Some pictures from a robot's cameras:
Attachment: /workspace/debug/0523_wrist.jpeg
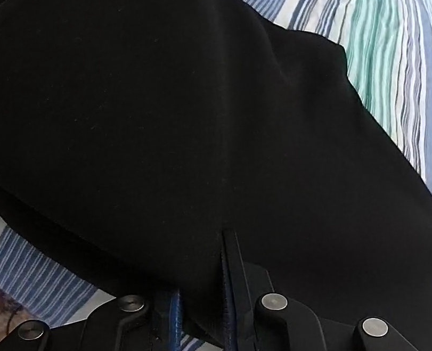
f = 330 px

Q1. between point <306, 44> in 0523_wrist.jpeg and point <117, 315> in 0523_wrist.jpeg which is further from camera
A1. point <306, 44> in 0523_wrist.jpeg

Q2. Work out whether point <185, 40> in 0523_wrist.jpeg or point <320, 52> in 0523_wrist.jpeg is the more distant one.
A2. point <320, 52> in 0523_wrist.jpeg

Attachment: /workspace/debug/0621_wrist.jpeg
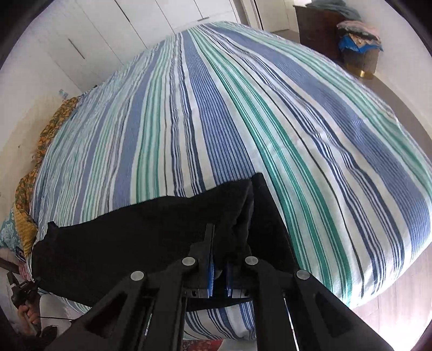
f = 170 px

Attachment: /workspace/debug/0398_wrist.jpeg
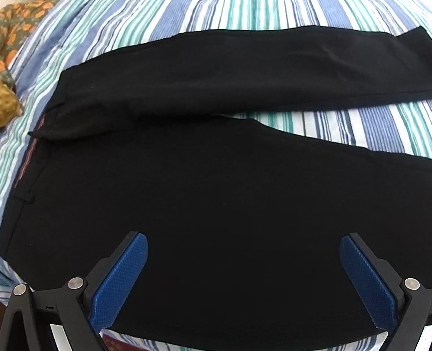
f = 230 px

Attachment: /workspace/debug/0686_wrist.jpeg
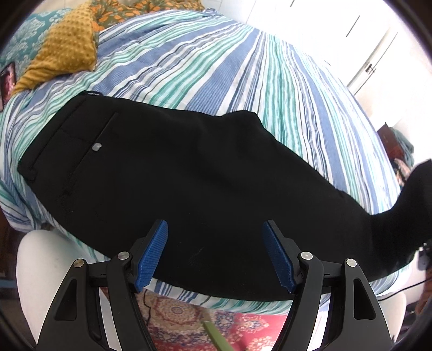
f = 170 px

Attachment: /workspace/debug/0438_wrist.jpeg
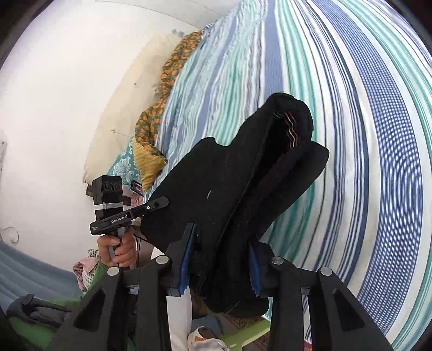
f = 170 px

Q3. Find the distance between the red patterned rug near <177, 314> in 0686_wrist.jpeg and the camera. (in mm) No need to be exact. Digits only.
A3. 454

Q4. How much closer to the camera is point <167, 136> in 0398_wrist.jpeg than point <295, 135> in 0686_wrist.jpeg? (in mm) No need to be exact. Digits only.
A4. 68

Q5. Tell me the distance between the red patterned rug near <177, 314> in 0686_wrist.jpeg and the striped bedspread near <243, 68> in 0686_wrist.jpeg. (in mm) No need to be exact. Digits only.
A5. 854

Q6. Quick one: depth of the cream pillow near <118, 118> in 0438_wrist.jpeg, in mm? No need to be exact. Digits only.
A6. 1042

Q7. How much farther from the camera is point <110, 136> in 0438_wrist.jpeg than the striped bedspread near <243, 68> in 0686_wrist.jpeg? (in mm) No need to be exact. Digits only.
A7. 632

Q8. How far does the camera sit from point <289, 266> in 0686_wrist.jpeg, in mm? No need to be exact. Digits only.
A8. 68

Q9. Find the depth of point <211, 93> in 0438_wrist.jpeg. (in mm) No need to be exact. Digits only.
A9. 494

